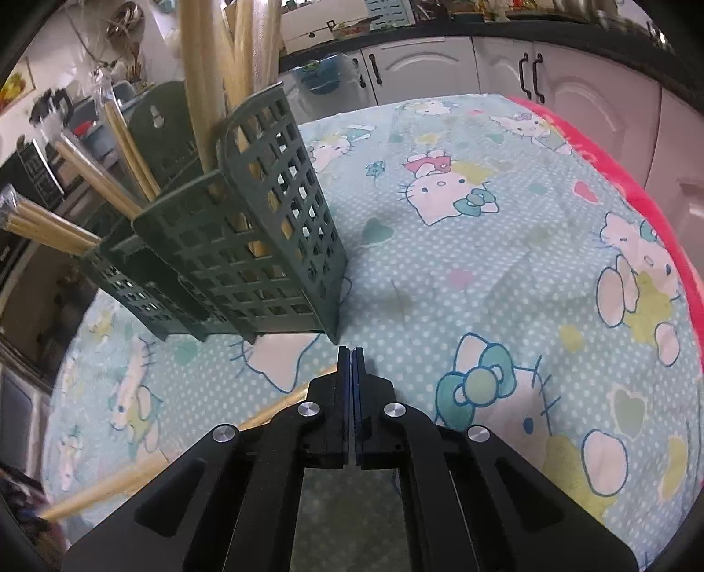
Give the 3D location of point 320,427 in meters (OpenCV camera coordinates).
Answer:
(-0.009, 0.042, 0.075)

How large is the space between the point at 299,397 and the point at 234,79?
6.27 inches

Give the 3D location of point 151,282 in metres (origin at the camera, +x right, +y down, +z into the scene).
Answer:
(-0.120, -0.004, 0.131)

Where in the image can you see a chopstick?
[145,470]

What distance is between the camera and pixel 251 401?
0.135 m

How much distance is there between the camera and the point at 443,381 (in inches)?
4.47

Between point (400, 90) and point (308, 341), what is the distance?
1.011 meters

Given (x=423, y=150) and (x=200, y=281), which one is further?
(x=423, y=150)

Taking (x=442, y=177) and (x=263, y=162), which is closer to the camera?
(x=263, y=162)

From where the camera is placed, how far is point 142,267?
0.122m

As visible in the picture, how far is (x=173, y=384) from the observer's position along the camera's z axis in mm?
158

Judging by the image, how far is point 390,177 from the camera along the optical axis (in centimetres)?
23.1

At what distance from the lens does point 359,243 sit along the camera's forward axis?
0.188 m

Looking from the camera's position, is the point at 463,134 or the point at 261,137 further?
the point at 463,134

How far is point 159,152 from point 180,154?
19mm

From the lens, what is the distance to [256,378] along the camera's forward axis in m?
0.144

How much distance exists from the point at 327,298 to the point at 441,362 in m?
0.067

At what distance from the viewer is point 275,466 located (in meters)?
0.054
